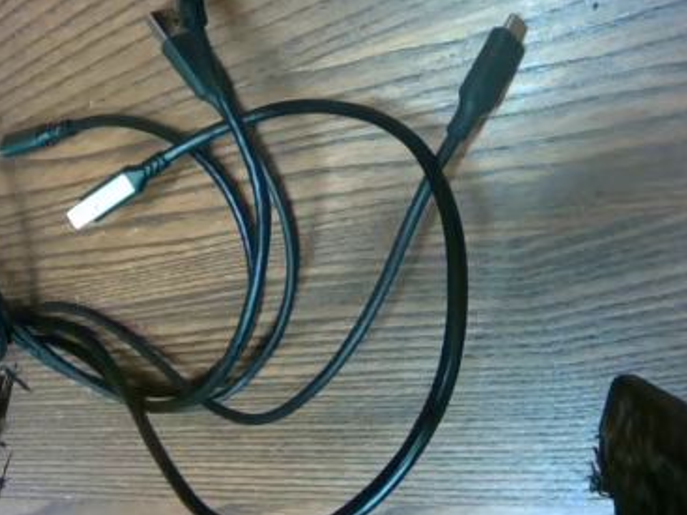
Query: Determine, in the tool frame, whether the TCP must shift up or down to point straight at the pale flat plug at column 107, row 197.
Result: down
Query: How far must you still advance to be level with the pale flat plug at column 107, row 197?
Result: 149 mm
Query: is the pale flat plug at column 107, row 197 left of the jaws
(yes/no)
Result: yes
